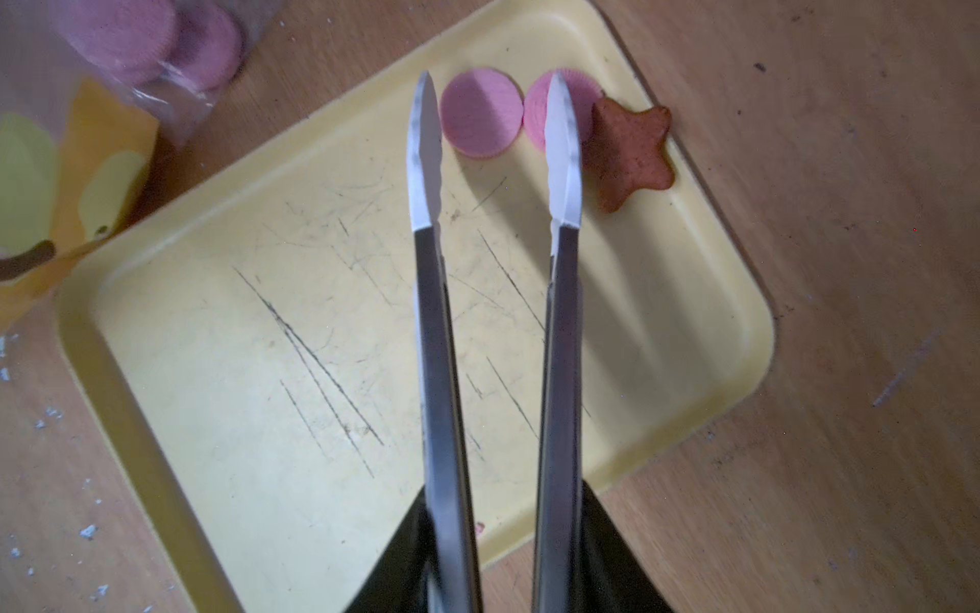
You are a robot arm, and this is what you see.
Question: What direction, left or right, puts the gripper in line with the yellow tray @ 236,317?
Answer: Left

Question: What do the fingertips have to move, sideways, up/down and forward/back, to reach the brown star-shaped cookie @ 624,156 (cm)?
Answer: 6.1 cm right / 7.3 cm up / 11.6 cm forward

Question: From where the fingers are now, what move reaches the pink cookie @ 481,109? Give all three directions. Use cm.
Answer: 0.9 cm left / 9.2 cm up / 13.9 cm forward

Question: The yellow tray @ 236,317 — how far ahead of the fingertips along the approach axis (cm)?
Answer: 9.2 cm

